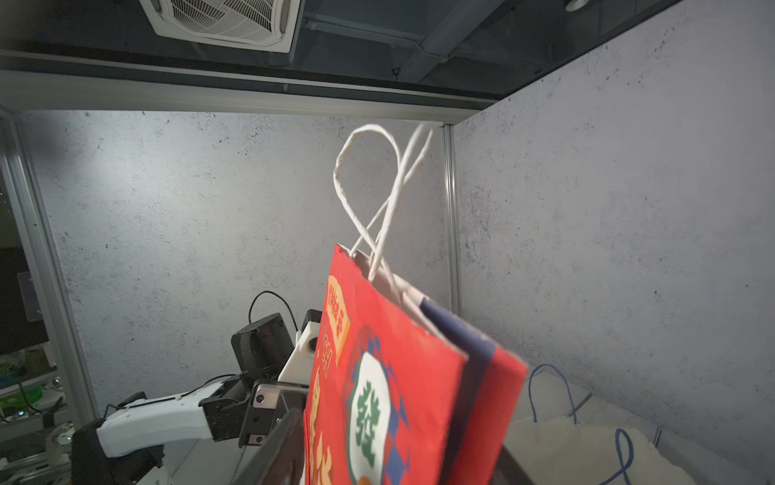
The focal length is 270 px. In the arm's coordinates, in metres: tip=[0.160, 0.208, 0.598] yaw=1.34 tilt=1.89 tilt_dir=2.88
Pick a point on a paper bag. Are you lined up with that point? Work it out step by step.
Paper bag: at (399, 378)
Going straight down, the gripper lands at: (384, 413)
Error right in the image: about 0.006 m
Error up in the image: about -0.025 m, after correcting for the viewing angle (in raw pixels, the point is above the landing spot)
Image right, in the arm's axes = (cos(yaw), sin(yaw)) = (cos(1.34), sin(1.34)) = (0.229, 0.973)
Image up, in the arm's axes = (-sin(yaw), cos(yaw)) = (-0.973, 0.229)
Move = error right * image right + error up * image up = 0.006 * (0.229, 0.973) + (-0.025) * (-0.973, 0.229) = (0.026, 0.000) m
Target = tip + move = (0.160, 0.208) + (0.026, 0.000) = (0.186, 0.208) m
Length of the move = sqrt(0.026^2 + 0.000^2) = 0.026 m
Lined up (within 0.02 m)? 0.026 >= 0.02, so no
